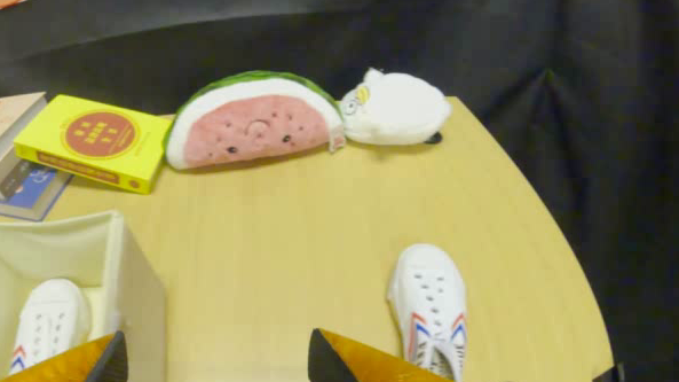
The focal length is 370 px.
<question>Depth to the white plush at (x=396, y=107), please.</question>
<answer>0.596 m</answer>
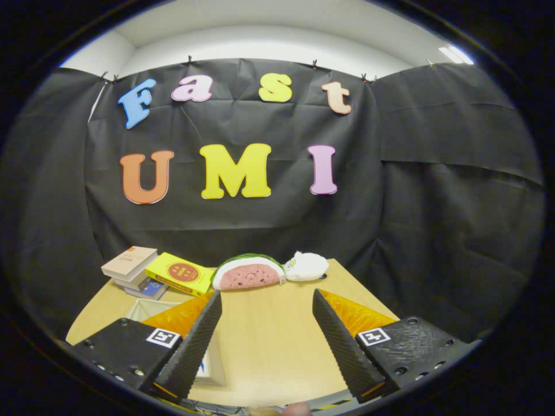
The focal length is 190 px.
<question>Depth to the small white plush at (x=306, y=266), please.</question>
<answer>0.710 m</answer>
